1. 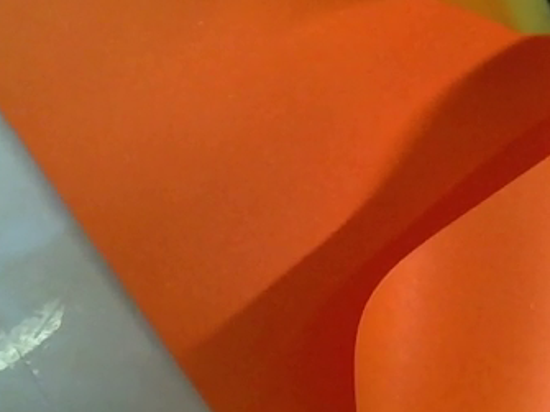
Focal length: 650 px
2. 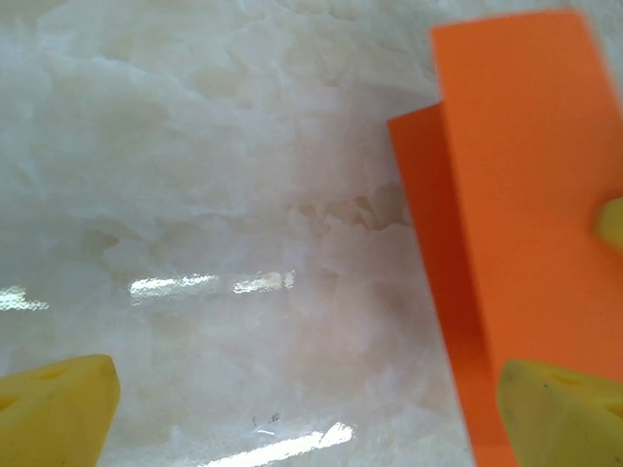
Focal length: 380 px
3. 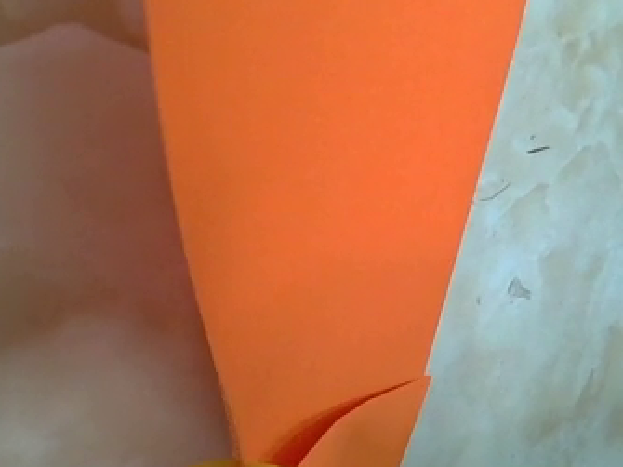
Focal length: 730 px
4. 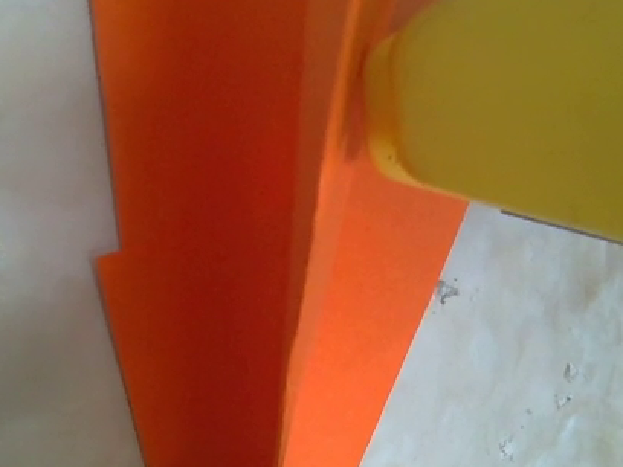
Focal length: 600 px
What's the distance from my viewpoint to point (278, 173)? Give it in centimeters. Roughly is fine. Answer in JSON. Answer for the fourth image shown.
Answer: {"estimate_cm": 11}
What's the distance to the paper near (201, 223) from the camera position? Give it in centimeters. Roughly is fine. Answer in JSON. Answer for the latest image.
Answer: {"estimate_cm": 9}
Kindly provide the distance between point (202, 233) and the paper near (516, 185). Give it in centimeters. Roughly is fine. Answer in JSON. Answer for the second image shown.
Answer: {"estimate_cm": 13}
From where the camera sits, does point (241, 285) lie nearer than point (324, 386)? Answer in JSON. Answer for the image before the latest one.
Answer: {"estimate": true}
